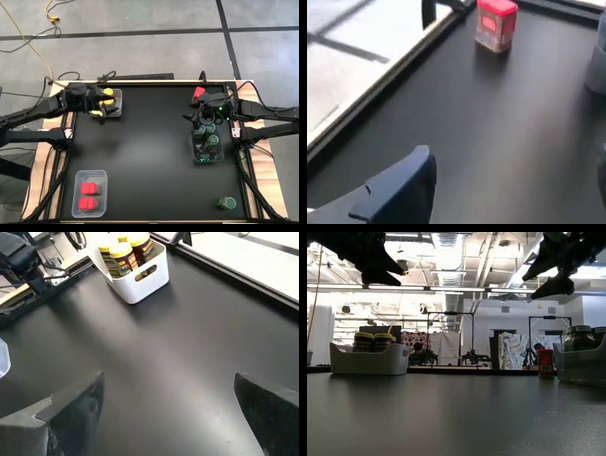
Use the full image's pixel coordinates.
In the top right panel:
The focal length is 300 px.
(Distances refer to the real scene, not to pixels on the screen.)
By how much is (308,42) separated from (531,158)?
1899 millimetres

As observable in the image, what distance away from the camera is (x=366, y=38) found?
1.969 meters

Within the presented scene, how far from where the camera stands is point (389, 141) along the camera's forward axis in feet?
1.398

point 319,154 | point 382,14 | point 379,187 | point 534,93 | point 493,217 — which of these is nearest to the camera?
point 379,187

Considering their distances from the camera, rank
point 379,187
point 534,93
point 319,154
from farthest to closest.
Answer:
point 534,93, point 319,154, point 379,187

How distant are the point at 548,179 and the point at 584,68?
262 millimetres

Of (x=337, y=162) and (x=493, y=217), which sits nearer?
(x=493, y=217)

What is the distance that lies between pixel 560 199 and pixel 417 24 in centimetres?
191.8

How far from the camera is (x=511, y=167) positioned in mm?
393

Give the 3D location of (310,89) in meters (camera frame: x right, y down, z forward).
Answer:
(-0.745, -0.115, 1.627)

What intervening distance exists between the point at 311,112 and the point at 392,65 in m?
1.164

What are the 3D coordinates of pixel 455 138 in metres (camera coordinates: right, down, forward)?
(0.000, 0.038, 0.428)

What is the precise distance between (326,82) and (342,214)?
1.743 metres

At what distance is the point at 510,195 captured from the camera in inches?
14.32

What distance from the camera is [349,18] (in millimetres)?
2146

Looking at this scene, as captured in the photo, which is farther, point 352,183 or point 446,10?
point 446,10

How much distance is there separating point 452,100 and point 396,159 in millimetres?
134

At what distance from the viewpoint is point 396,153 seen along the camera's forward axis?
413mm

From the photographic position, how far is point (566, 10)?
662 mm

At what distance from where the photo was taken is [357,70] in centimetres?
174.0

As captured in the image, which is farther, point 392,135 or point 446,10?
point 446,10

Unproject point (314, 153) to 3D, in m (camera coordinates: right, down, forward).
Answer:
(-0.173, 0.052, 0.390)

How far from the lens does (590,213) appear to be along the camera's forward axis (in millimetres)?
345
